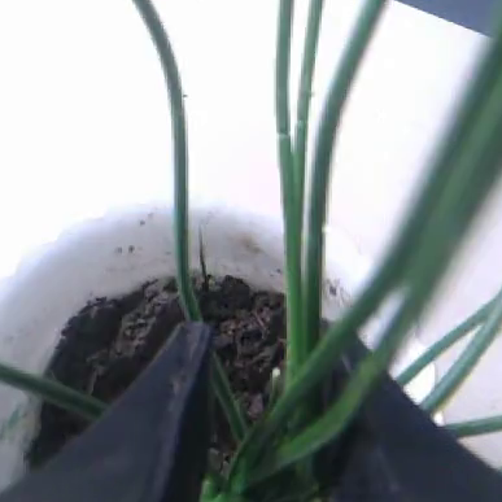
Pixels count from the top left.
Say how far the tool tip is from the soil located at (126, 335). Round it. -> about 0.09 meters
